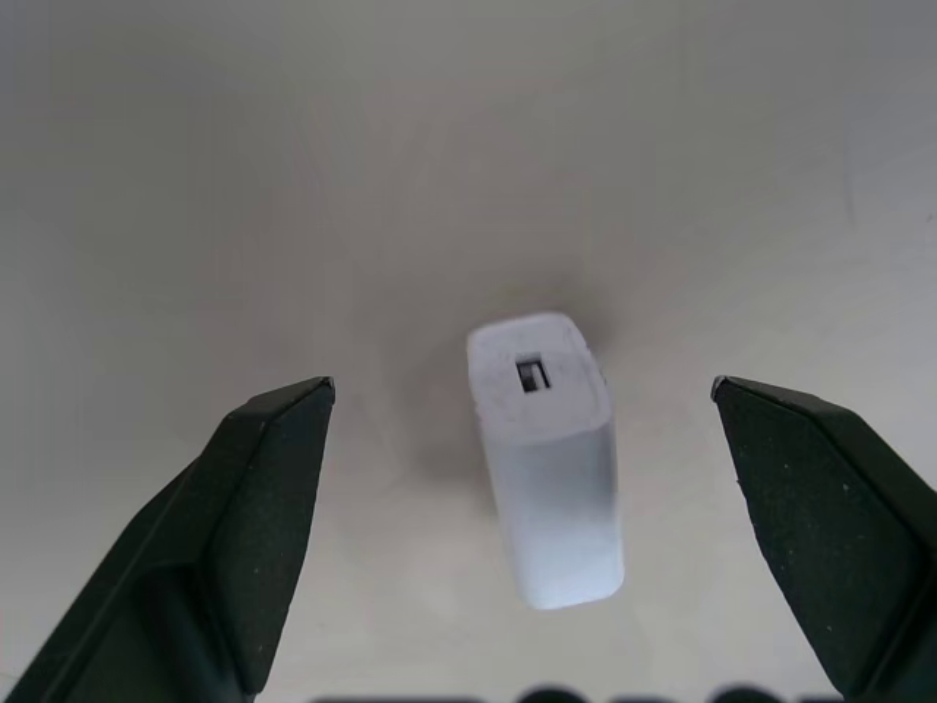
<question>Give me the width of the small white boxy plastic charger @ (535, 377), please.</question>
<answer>~0.8 inches</answer>
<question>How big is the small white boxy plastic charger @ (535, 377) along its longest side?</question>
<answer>~2.2 inches</answer>
